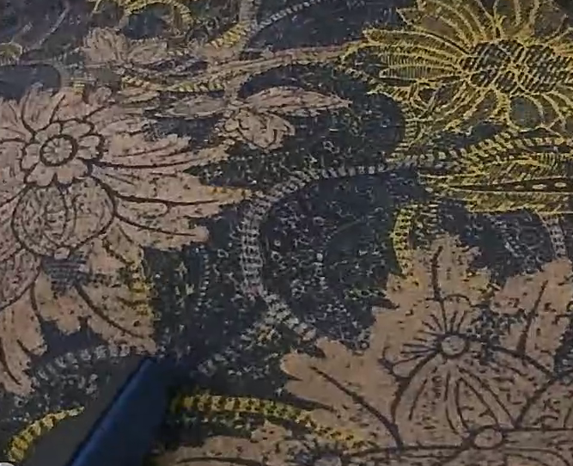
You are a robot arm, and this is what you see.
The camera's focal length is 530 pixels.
Estimate depth: the point at x=427, y=413. approx. 10.1 cm
The point at x=487, y=162 to the point at x=548, y=381, how far? approx. 6.5 cm
camera to the point at x=74, y=394 distance pls approx. 11.5 cm
Of the point at x=504, y=254 and the point at x=548, y=381, which lies nearer to the camera? the point at x=548, y=381
